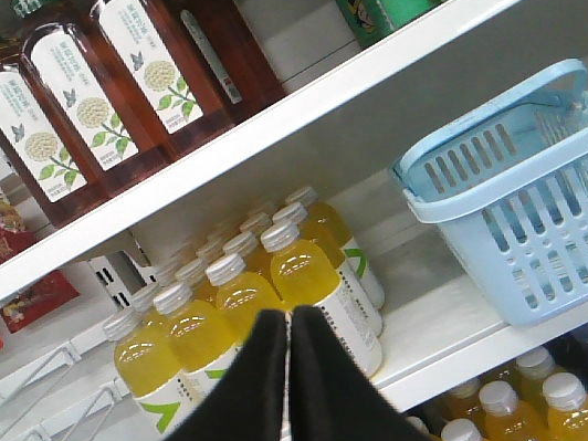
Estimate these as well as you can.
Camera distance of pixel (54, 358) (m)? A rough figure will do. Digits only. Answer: 0.90
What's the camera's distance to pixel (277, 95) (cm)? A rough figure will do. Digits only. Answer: 75
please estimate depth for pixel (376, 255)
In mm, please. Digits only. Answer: 864
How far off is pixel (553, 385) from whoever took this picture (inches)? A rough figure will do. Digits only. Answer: 23
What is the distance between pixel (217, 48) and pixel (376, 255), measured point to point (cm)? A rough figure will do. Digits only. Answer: 39
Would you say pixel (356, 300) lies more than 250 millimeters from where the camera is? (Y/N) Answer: Y
